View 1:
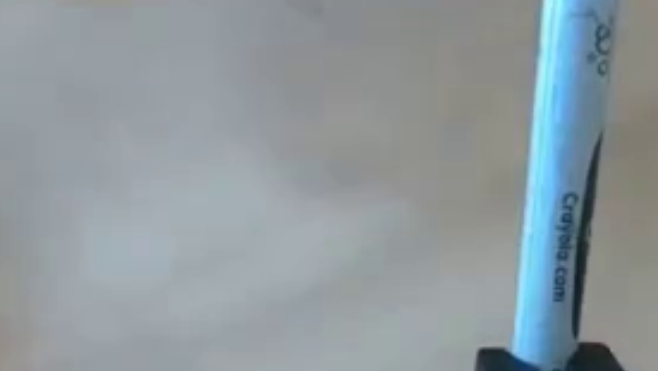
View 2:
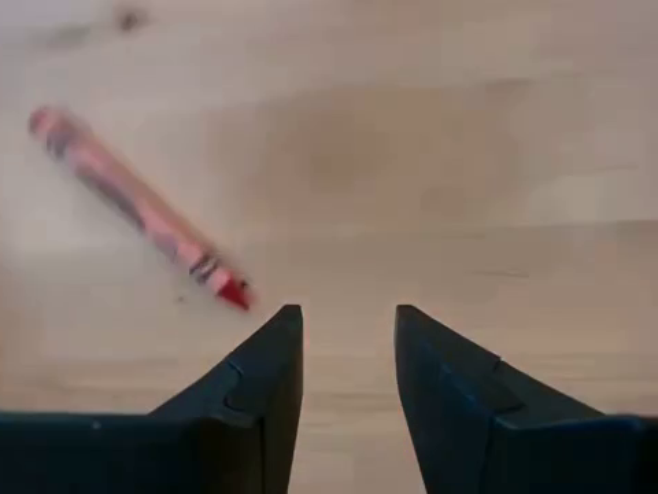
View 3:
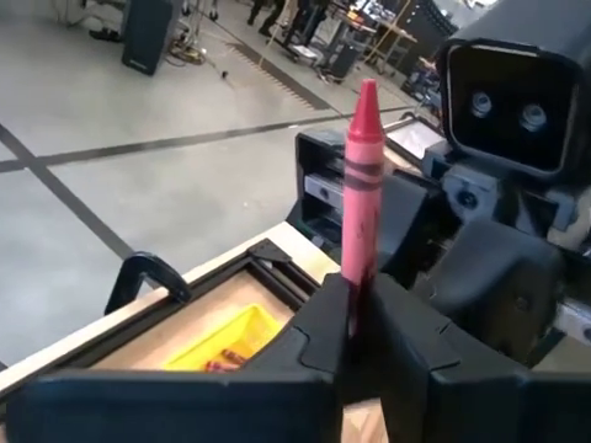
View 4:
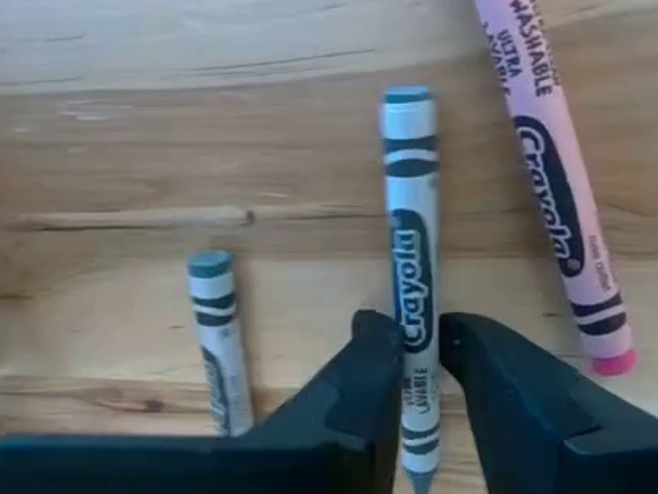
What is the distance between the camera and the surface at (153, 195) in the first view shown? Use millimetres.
143 millimetres
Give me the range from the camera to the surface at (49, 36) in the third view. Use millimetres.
2945 millimetres
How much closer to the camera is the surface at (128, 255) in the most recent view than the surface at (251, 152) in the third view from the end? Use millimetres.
26 millimetres
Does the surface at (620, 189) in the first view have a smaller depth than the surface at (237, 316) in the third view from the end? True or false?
true
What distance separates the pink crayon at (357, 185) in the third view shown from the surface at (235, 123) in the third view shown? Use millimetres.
3264 millimetres
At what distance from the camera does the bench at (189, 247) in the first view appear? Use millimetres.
145 millimetres
